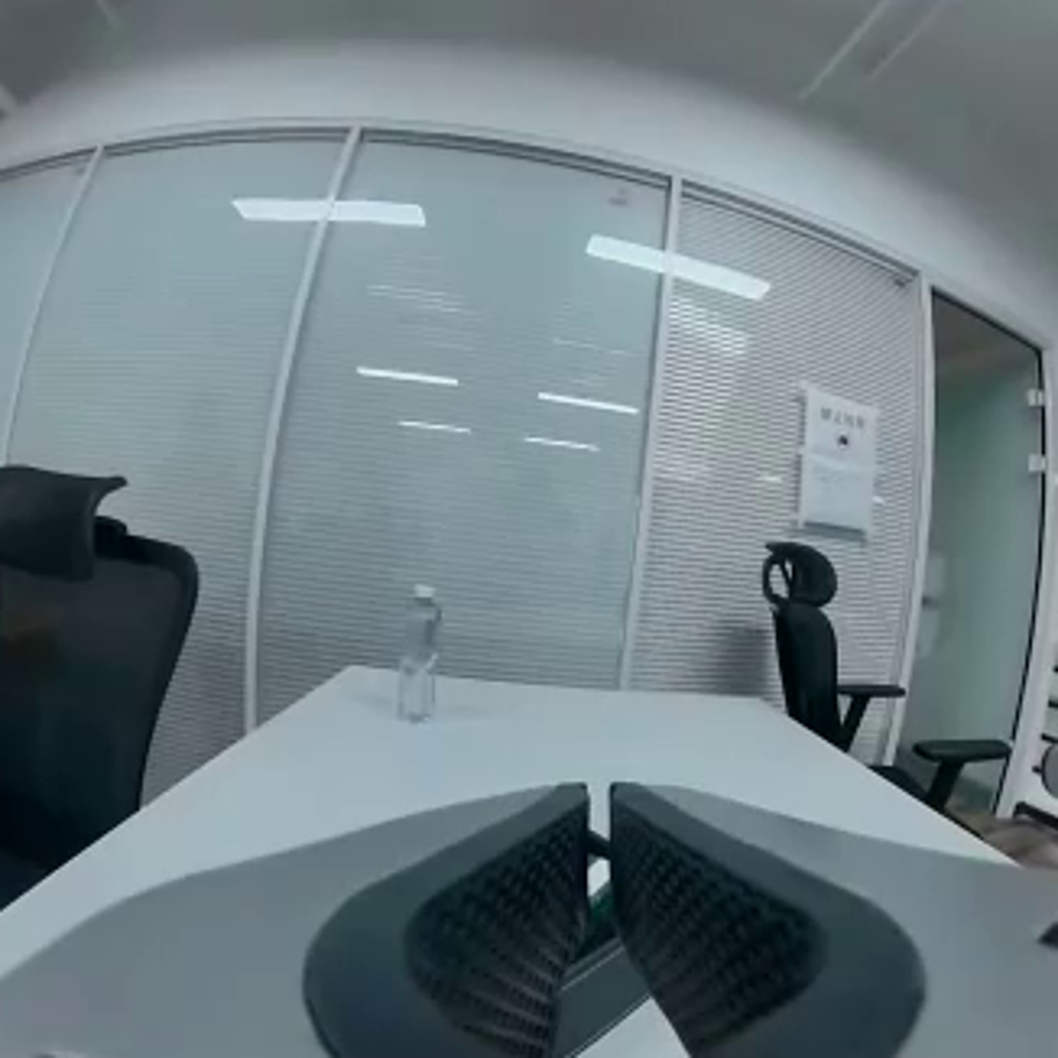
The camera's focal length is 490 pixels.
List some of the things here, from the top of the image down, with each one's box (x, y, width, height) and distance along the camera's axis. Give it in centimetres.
white paper sign: [798, 383, 82, 152]; 151.8 cm
black office chair: [763, 542, 246, 269]; 117.6 cm
clear plastic bottle: [396, 584, 45, 140]; 77.8 cm

